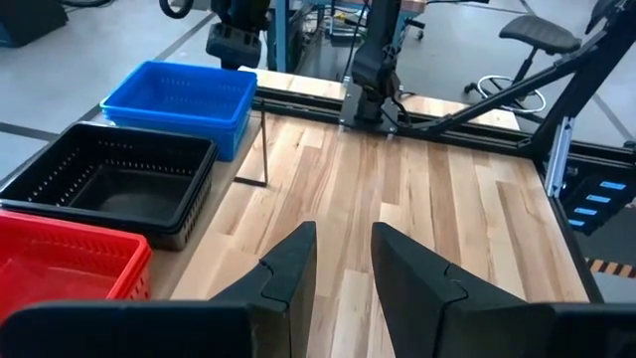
From the viewpoint of this photo, the point at (319, 41) is 260 centimetres away.
Measured from the camera, the closer of the point at (203, 279) and the point at (94, 91) is the point at (203, 279).
Measured from the camera, the point at (369, 330) is 42 centimetres away.
